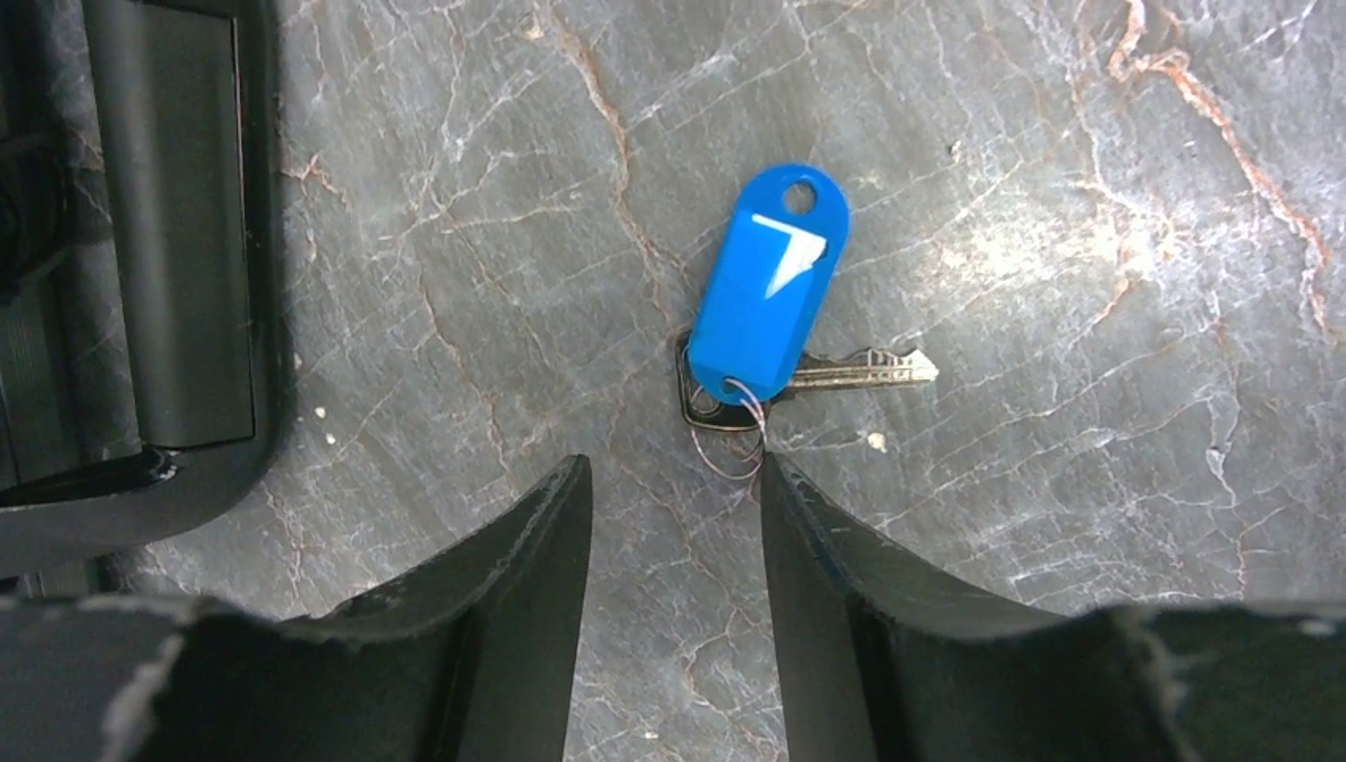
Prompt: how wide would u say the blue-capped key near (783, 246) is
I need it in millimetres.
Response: 21 mm

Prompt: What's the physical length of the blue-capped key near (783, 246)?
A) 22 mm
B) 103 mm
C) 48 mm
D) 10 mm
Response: C)

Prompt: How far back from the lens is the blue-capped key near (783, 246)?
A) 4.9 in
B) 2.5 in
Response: A)

